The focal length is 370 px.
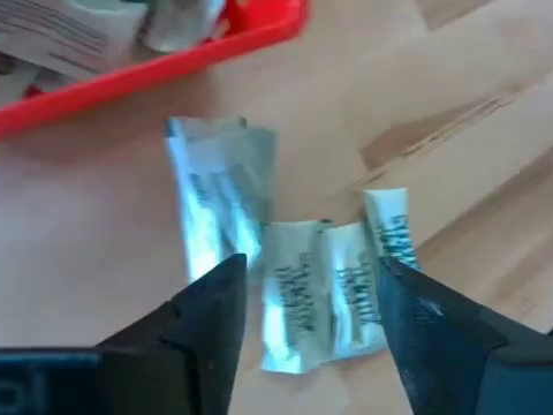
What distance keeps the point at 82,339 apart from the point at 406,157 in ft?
0.51

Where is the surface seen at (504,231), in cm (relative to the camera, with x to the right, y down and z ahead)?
(12.6, 1.3, 20.2)

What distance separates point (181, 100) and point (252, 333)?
96 millimetres

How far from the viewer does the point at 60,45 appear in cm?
10.8

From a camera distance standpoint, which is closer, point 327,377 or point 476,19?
point 327,377

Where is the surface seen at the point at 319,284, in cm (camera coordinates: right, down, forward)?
(1.8, 3.2, 15.3)

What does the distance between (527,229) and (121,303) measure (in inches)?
8.42

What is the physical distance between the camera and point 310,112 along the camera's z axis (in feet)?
0.52

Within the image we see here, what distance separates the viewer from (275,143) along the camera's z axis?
0.505ft

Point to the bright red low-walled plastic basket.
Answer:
(120,69)

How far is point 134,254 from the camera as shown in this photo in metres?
0.14

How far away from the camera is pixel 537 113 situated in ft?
0.69

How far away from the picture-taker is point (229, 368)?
3.35 inches

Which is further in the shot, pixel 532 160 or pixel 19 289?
pixel 532 160

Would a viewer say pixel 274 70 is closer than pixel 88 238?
No

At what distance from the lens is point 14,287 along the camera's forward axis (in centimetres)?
12.3

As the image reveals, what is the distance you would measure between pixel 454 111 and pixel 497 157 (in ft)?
0.12

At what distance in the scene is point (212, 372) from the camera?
7.2 centimetres
